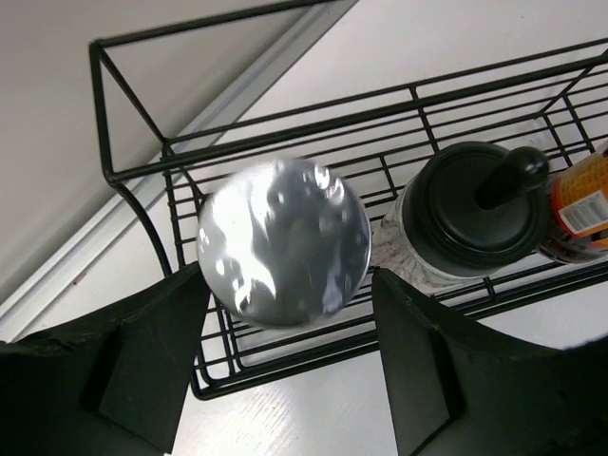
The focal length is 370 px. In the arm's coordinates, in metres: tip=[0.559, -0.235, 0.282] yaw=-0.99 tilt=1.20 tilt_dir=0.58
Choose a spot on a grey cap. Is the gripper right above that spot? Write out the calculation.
Grey cap: at (282, 241)
Spot straight below the gripper: (288, 273)
Offset right in the picture: about 0.000 m
Offset up in the picture: about 0.005 m
Picture right, in the arm's axes = (cos(yaw), sin(yaw)) = (cos(-0.99), sin(-0.99)) = (0.549, -0.836)
Picture up, in the arm's axes = (-sin(yaw), cos(yaw)) = (0.836, 0.549)
Move = offset right * picture right + offset up * picture up = 0.000 * (0.549, -0.836) + 0.005 * (0.836, 0.549) = (0.004, 0.003) m
Goal = tip + move = (0.559, -0.235) + (0.004, 0.003) = (0.563, -0.232) m
Length of the move = sqrt(0.004^2 + 0.003^2) = 0.005 m
Lined up (within 0.02 m)? 0.005 < 0.02, so yes
